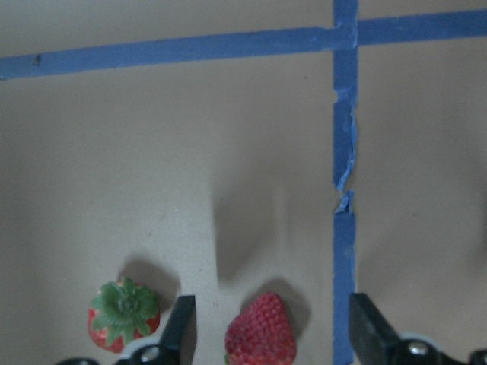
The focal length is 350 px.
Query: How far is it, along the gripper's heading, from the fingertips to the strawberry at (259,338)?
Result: about 1.6 cm
